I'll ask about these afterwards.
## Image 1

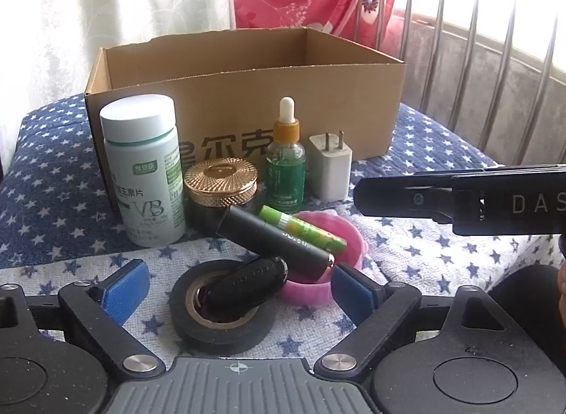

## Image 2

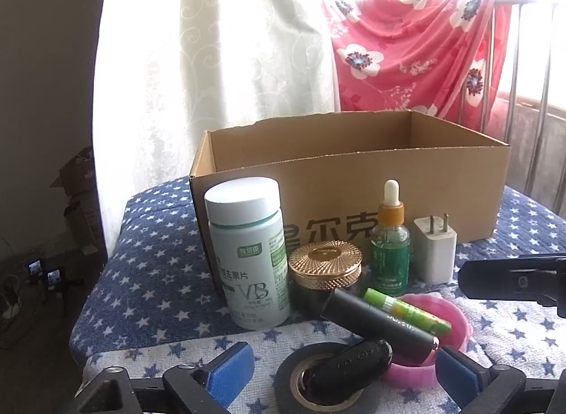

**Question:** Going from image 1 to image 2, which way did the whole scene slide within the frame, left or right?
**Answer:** Right.

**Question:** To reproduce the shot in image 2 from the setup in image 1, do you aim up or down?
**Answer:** Up.

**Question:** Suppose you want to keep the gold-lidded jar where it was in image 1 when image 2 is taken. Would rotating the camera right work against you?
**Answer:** No.

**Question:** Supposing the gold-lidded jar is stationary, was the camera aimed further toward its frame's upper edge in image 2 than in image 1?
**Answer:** Yes.

